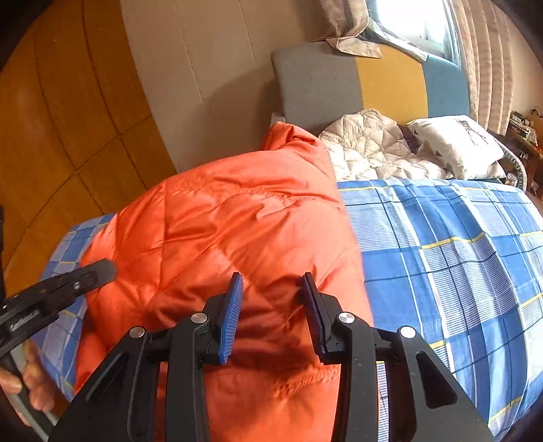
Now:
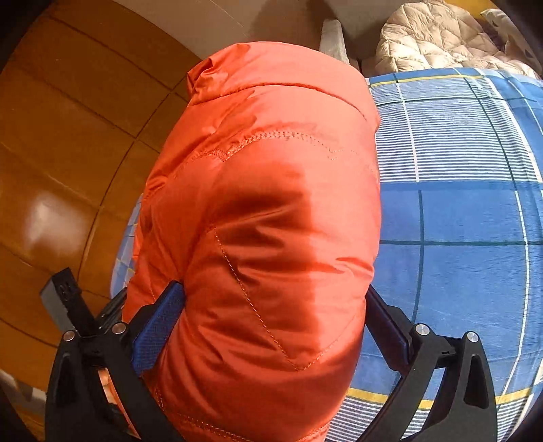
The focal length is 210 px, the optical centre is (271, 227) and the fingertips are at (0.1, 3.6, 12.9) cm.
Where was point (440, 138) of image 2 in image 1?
[355, 229]
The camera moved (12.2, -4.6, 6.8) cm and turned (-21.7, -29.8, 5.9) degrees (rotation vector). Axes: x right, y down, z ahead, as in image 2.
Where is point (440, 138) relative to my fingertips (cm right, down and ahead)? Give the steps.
In image 1: (355, 229)
Lens distortion: too large to triangulate
Depth by eye ≈ 12.1 cm
Right of the camera ≈ 14.2 cm
Down from the camera ≈ -7.4 cm
Offset = (right, down, depth) − fingertips = (14.2, -7.4, 12.1) − (0.1, 3.6, 12.9) = (14.1, -11.0, -0.8) cm
Between the fingers? no
